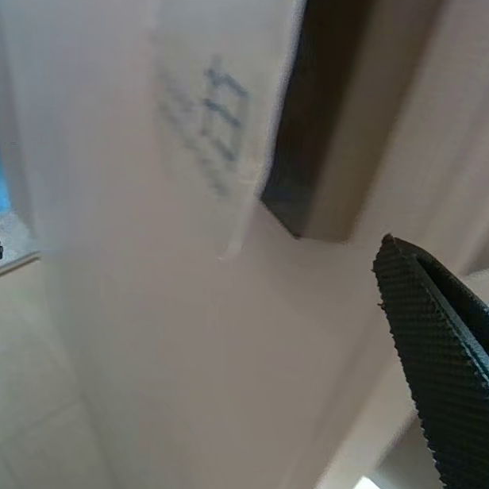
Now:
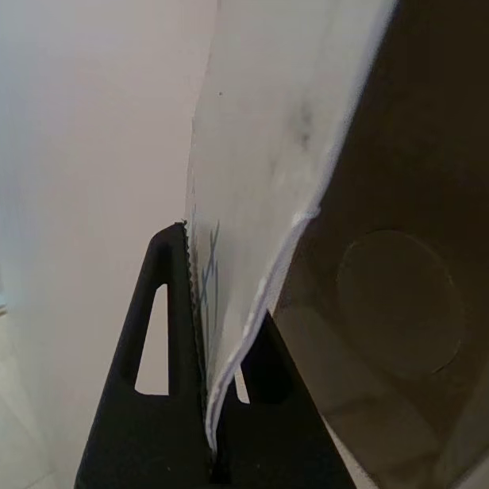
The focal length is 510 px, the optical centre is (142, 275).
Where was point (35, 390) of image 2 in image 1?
[63, 324]
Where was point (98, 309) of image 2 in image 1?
[109, 215]
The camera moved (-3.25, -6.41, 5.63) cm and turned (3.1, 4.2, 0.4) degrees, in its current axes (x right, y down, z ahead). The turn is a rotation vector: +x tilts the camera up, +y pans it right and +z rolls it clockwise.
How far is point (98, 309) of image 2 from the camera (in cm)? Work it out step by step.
Match in image 1: (109, 215)
Lens distortion: small
Without the rotation = (109, 215) rotated by (-3.1, -4.2, -0.4) degrees = (71, 243)
Disparity in y = 243 − 309 = -66 px
Pixels from centre = 243 − 275 = -32 px
Depth = (focal length × move down − pixels from centre × move ahead) ÷ disparity = (510 × (-6.41) − (-32) × 5.63) ÷ (-66) = (-3269.1 − (-180.16)) ÷ (-66) = -3088.94 ÷ (-66) = 46.8 cm
